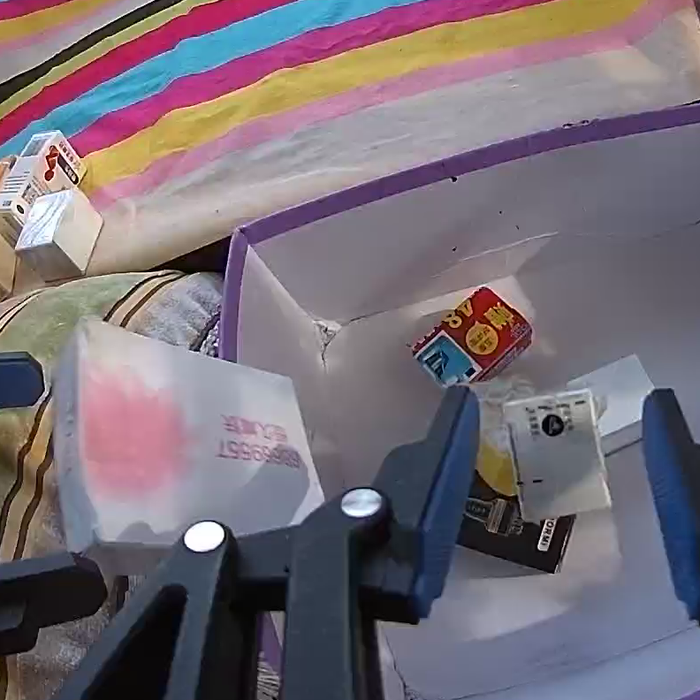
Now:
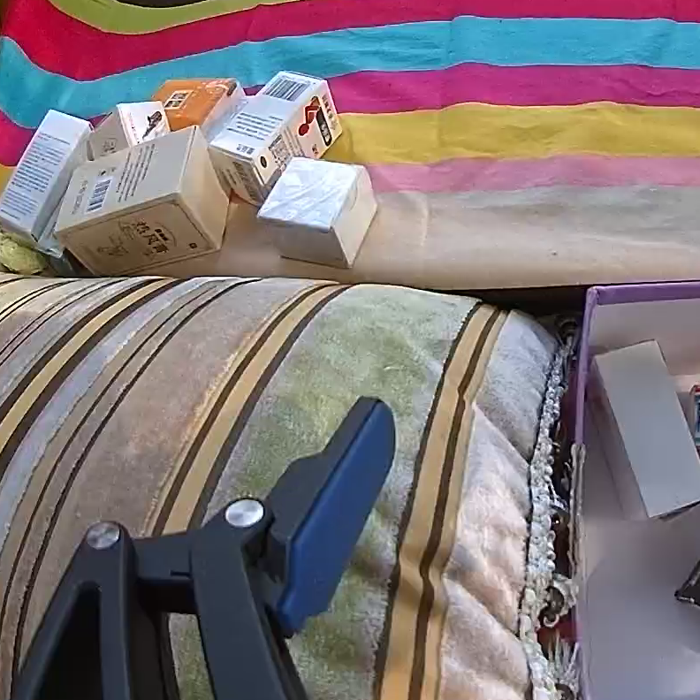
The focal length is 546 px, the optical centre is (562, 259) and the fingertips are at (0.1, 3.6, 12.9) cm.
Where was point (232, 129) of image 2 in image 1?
[1, 191]
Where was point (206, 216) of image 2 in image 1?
out of view
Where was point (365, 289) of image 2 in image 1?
[77, 281]
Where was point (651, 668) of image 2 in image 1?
[444, 614]
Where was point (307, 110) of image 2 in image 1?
[48, 159]
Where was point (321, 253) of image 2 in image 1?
[61, 266]
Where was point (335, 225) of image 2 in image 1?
[56, 238]
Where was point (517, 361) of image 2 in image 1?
[175, 307]
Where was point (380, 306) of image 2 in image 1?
[75, 287]
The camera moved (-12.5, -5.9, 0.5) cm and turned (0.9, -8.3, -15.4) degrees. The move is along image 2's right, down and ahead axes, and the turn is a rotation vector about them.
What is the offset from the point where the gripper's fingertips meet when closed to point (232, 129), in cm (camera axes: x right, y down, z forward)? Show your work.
Same point in image 1: (1, 191)
Lens distortion: too large to triangulate
Estimated depth ≈ 24.8 cm
Right of the camera ≈ -17.7 cm
Down from the camera ≈ -7.0 cm
From the fingertips = (right, down, depth) - fingertips = (-17.7, -7.0, 24.8) - (0.1, 3.6, 12.9) = (-17.8, -10.6, 11.9) cm
Between the fingers? no
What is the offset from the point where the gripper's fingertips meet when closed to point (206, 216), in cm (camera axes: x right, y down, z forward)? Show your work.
Same point in image 1: out of view, so can't triangulate
Estimated depth ≈ 23.9 cm
Right of the camera ≈ -18.5 cm
Down from the camera ≈ -2.2 cm
From the fingertips = (right, down, depth) - fingertips = (-18.5, -2.2, 23.9) - (0.1, 3.6, 12.9) = (-18.6, -5.8, 11.0) cm
Between the fingers? no
